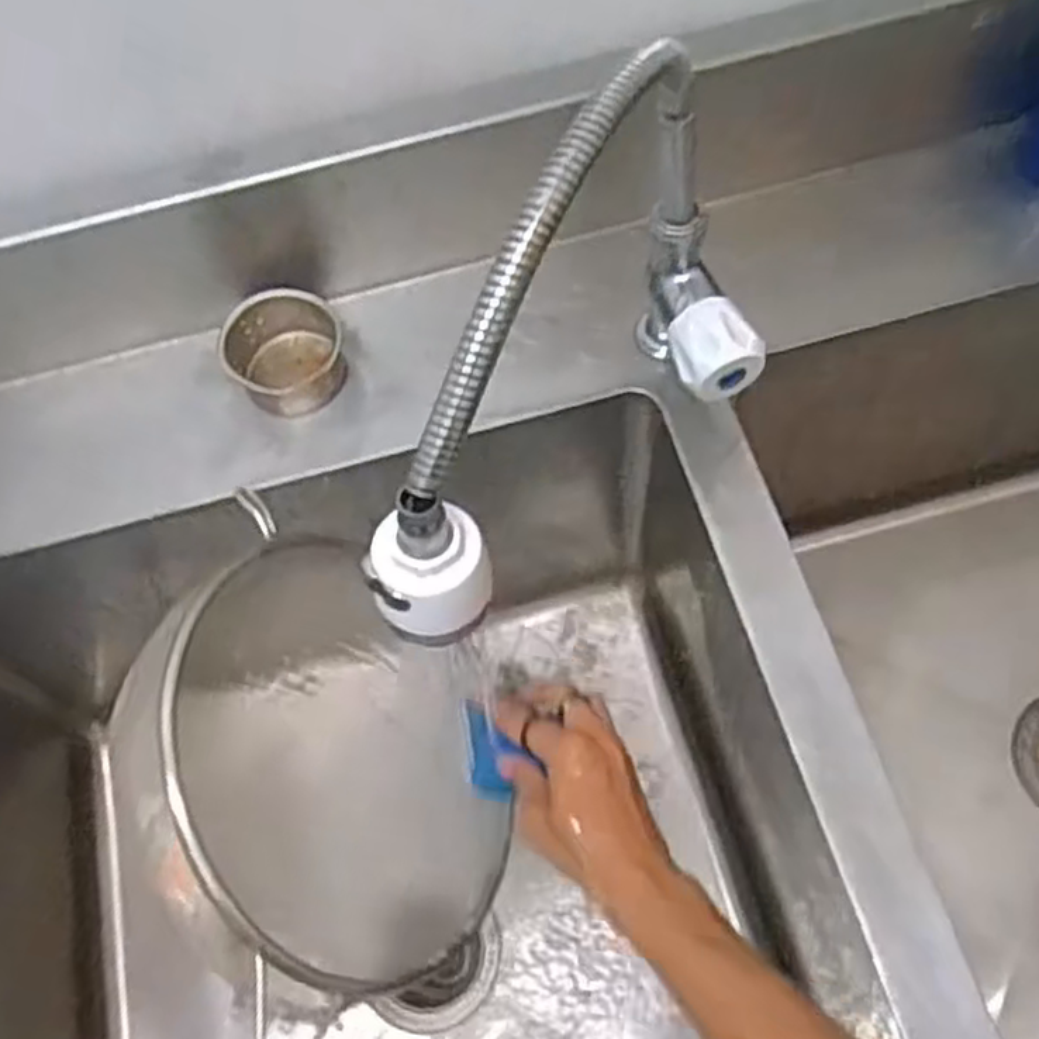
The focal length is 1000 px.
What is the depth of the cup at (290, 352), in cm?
62.5
